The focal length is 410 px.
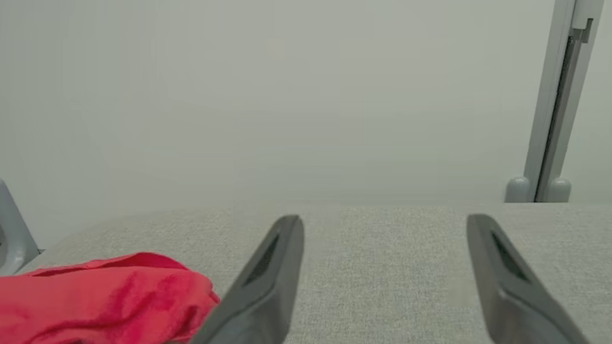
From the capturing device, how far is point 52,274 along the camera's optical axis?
320 millimetres

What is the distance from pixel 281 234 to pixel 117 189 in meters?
0.818

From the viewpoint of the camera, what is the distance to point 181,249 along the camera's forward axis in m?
0.372

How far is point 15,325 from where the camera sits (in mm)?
238

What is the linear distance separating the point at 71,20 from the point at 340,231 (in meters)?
0.582

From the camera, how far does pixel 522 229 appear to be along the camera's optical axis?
1.087 ft

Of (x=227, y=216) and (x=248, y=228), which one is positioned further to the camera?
(x=227, y=216)

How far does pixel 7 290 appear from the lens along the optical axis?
271mm

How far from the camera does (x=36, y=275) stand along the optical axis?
31.9cm

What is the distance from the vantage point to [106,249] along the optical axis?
1.296ft

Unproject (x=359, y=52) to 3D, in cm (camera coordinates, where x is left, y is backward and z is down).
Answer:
(-8.3, -64.3, -18.4)

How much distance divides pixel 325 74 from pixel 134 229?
1.220 feet

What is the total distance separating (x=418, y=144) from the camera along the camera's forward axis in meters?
0.690

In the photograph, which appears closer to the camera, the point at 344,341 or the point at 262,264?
the point at 262,264

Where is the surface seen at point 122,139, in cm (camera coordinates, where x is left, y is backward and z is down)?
(30.9, -79.1, -5.4)

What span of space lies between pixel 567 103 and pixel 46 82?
85.3cm

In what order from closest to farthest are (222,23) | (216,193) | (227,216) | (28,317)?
(28,317), (227,216), (222,23), (216,193)

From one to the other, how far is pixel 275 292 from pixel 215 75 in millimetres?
662

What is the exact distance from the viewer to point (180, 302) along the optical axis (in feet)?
0.881

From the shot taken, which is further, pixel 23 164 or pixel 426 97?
pixel 23 164

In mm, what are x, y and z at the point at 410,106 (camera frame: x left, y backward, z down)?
(-171, -663, -107)

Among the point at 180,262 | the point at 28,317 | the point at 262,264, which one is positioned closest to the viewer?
the point at 262,264

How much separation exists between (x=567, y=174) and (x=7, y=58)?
952 mm
